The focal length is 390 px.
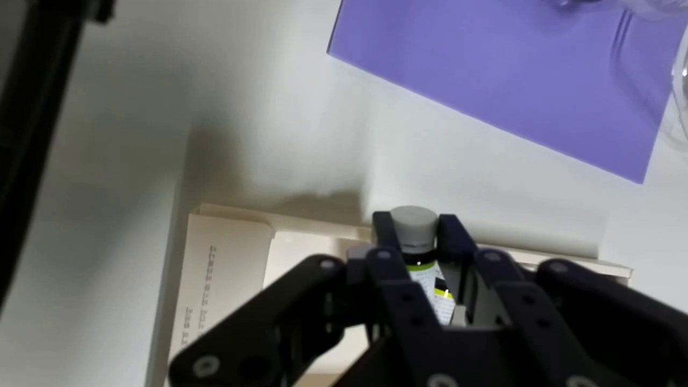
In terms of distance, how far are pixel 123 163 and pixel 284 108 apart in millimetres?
79

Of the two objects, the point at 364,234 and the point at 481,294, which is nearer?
the point at 481,294

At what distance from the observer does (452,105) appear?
232 mm

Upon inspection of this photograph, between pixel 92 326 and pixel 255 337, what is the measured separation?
0.457 feet

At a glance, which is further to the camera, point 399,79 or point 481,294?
point 399,79

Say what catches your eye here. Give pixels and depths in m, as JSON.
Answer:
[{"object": "small bottle", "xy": [413, 237], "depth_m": 0.157}, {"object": "tray", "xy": [226, 258], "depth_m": 0.196}]

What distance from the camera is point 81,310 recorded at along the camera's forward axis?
18.2cm

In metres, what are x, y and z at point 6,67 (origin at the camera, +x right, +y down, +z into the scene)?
(-0.136, -0.051, 0.158)

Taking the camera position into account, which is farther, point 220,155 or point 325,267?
point 220,155

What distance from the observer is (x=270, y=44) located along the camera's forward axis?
0.195 metres

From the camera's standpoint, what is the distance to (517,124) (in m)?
0.250

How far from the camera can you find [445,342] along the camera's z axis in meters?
0.081

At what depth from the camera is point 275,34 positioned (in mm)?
195

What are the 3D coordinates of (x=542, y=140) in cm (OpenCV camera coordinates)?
(12.8, -3.6, 25.8)

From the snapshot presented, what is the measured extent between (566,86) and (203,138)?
0.229 meters

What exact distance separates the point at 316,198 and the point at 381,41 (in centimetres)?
9.2

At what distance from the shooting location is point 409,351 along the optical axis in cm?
7.7

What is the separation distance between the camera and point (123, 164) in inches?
7.11
